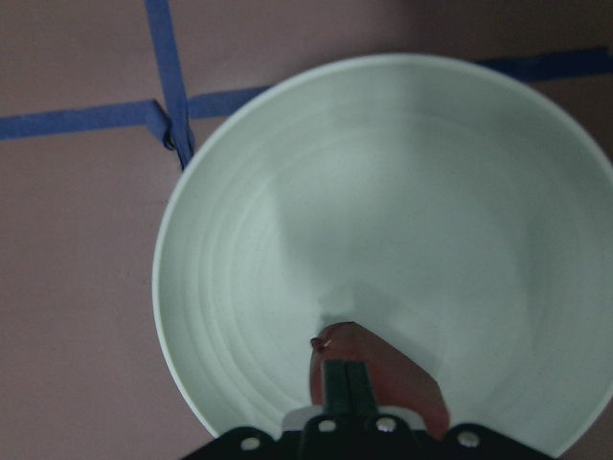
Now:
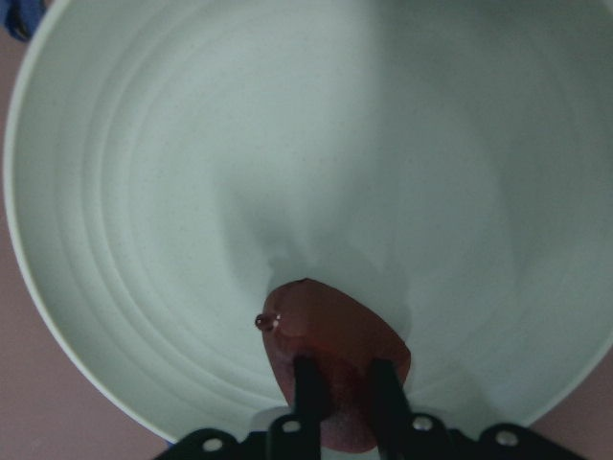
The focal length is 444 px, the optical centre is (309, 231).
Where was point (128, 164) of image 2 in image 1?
[236, 238]
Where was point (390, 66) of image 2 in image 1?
[434, 177]
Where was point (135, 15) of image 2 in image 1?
[259, 140]
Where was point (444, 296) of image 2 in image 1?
[475, 353]
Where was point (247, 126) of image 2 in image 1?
[326, 214]
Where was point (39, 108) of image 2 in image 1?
[187, 200]
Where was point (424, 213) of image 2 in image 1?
[459, 285]
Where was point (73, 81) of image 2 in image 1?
[211, 182]
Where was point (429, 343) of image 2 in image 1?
[462, 393]
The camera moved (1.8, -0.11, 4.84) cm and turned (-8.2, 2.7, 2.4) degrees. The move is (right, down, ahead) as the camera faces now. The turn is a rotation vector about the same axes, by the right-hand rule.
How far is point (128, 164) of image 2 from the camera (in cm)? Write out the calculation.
In image 1: (236, 238)
Lens distortion: small
Corrected for the turn = (236, 238) rotated by (8.2, -2.7, -2.4) degrees = (213, 177)
Parallax in x = 213 - 128 = 85 px
Pixels from centre = 213 - 309 = -96 px
Depth = (focal length * move right - pixels from centre * move ahead) / parallax = (444 * 1.8 - (-96) * 4.84) / 85 = (799.2 - (-464.64)) / 85 = 1263.84 / 85 = 14.9 cm
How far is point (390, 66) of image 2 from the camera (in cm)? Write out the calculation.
In image 1: (434, 177)
Lens distortion: small
Corrected for the turn = (434, 177) rotated by (8.2, -2.7, -2.4) degrees = (411, 107)
Parallax in y = 107 - 66 = 41 px
Pixels from centre = 107 - 231 = -124 px
Depth = (focal length * move down - pixels from centre * move ahead) / parallax = (444 * (-0.11) - (-124) * 4.84) / 41 = (-48.84 - (-600.16)) / 41 = 551.32 / 41 = 13.4 cm
